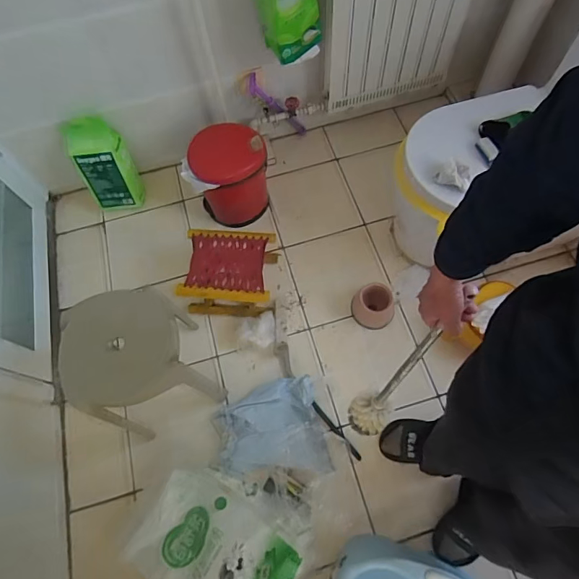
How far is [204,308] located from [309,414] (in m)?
0.462

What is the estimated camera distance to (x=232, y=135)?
4.133ft

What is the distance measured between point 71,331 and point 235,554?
654 mm

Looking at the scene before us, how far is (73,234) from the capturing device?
4.976 ft

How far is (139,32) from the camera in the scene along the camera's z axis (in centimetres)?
111.5

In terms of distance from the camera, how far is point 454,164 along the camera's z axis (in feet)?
3.404

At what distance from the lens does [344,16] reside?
1.189m

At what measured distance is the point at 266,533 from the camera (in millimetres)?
1125

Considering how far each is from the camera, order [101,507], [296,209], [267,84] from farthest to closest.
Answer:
[296,209] → [267,84] → [101,507]

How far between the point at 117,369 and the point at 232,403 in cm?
46.7

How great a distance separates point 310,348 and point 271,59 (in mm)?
912

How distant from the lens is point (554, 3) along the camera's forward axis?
1272mm

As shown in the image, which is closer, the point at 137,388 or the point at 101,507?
the point at 137,388

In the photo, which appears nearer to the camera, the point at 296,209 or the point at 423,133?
the point at 423,133

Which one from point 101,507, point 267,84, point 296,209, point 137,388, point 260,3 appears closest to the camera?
point 137,388

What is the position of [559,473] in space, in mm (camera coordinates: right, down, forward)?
(235, 158, 399)

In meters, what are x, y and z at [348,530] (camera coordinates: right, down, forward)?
(0.148, 0.600, 1.165)

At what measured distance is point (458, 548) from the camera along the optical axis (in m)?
1.128

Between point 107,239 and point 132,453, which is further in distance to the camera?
point 107,239

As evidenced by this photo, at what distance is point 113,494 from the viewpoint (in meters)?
1.239

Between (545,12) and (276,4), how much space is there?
2.937 ft

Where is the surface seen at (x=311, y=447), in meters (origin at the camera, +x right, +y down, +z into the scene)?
(0.059, 0.425, 1.239)

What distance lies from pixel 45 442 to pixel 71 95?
1.006 meters
